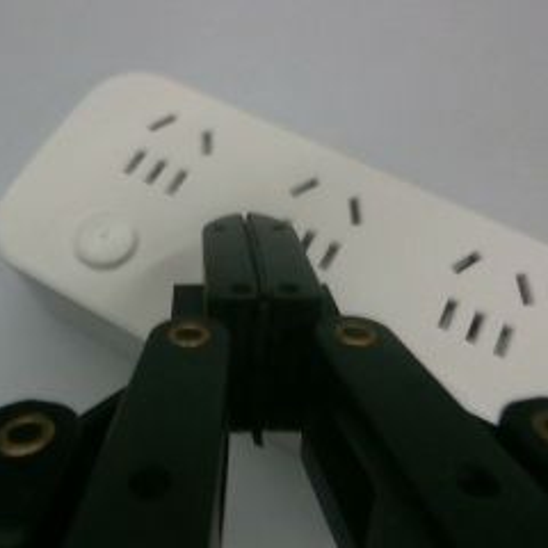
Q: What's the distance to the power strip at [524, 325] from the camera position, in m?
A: It's roughly 0.109 meters from the lens.
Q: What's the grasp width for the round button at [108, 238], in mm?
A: I'd say 14 millimeters.
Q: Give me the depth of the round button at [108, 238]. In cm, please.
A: That's 11.4 centimeters.
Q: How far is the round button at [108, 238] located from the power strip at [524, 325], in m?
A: That's roughly 0.095 meters.
